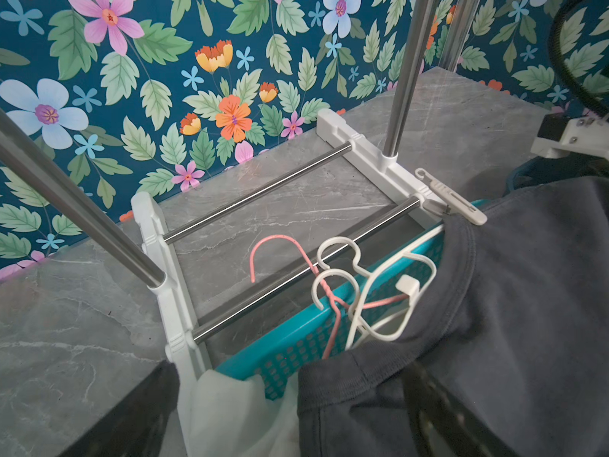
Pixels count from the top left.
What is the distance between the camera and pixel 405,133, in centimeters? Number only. 54.5
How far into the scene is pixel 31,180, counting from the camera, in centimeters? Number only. 17.0
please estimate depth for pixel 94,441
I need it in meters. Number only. 0.059
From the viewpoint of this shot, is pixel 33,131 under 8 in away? No.
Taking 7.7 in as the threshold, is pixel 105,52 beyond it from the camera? Yes.
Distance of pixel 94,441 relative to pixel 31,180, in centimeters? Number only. 19.7
